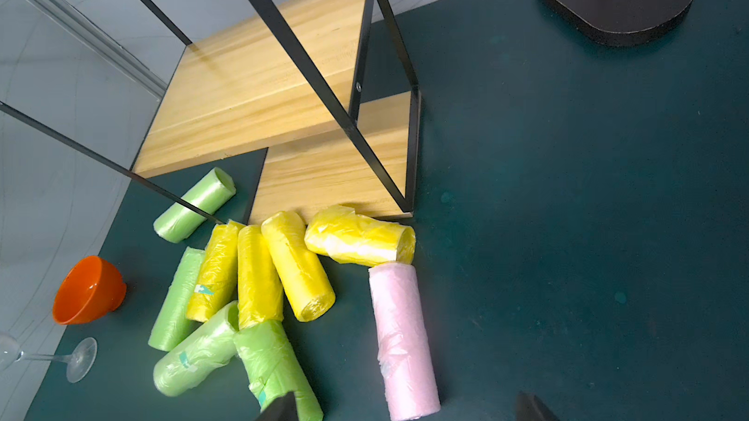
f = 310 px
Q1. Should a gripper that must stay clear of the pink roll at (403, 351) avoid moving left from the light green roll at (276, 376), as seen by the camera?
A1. No.

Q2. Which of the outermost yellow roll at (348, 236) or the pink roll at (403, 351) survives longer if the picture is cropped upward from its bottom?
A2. The outermost yellow roll.

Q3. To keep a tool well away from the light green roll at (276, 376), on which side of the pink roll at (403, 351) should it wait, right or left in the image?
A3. Right.

